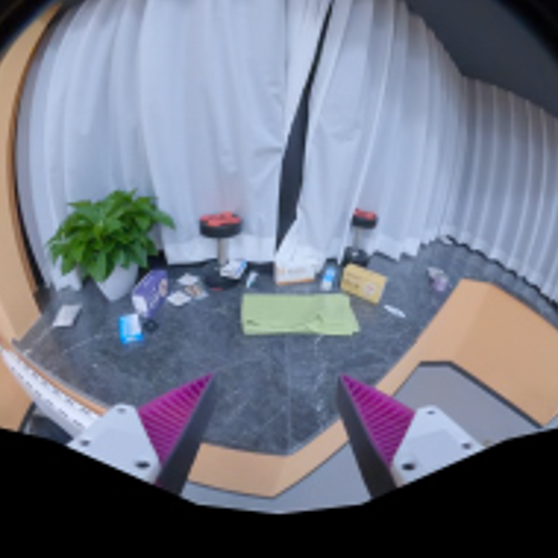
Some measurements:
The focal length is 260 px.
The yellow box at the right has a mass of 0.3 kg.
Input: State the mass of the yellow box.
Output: 0.3 kg
Input: The potted plant at <110, 239> or the spot at <368, 286>, farther from camera?
Output: The spot at <368, 286>.
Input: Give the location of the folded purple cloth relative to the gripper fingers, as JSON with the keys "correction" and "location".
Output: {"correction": "The folded cloth is light green, not purple.", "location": "on the dark surface, beyond and between the gripper fingers"}
Input: Seen from the camera, which is farther off, the spot at <133, 95> or the spot at <371, 198>?
Output: It's the spot at <371, 198>.
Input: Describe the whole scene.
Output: A dark, marbled surface holds a scattering of small boxes, packets and other items around a folded cloth, with a leafy plant in a white pot at the left. Pale curtains hang behind it, with a dark gap between them. Two gripper fingers with magenta ribbed inner sides reach in from the bottom.
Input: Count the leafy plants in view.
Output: One plant
Input: Identify whichever of the spot at <104, 400> and the spot at <397, 98> lies farther from the camera.
Output: The spot at <397, 98> is the farther one.
Input: From the camera, how far is the spot at <259, 380>?
Output: Estimated at 25.2 inches.
